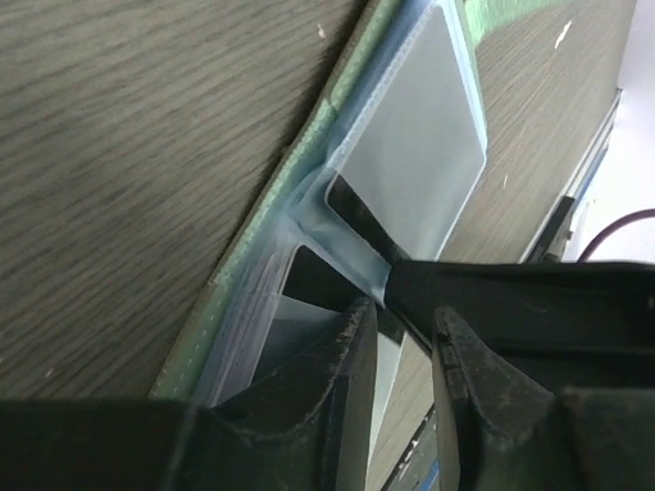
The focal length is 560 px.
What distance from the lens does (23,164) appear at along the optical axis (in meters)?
0.076

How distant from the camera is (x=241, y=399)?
81 mm

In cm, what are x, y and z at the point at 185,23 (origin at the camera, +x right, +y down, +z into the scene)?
(-2.1, -3.4, 8.9)

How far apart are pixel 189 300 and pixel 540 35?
8.68 inches

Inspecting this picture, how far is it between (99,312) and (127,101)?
0.033 m

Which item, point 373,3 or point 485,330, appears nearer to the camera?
point 373,3

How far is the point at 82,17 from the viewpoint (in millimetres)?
76

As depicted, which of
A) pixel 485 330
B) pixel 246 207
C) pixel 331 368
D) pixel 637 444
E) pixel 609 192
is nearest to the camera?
pixel 637 444

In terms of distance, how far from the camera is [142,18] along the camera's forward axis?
8.3 centimetres

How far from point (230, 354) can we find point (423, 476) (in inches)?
9.75

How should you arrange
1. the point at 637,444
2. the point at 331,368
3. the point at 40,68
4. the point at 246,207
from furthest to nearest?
the point at 246,207 > the point at 331,368 > the point at 40,68 > the point at 637,444

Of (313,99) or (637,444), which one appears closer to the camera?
(637,444)

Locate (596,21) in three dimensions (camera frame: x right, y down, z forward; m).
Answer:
(0.183, -0.154, 0.353)

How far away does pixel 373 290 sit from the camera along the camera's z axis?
0.156 meters

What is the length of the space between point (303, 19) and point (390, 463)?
21.3 centimetres

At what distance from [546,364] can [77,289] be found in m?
0.110

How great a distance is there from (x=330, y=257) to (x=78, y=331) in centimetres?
5.8

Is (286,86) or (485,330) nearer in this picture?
(286,86)

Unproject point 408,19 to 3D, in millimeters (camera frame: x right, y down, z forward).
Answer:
(20, -55, 133)

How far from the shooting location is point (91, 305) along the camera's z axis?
0.092 m

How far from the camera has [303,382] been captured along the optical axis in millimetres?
88

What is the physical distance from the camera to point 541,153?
0.329 m

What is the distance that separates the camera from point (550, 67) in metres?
0.285
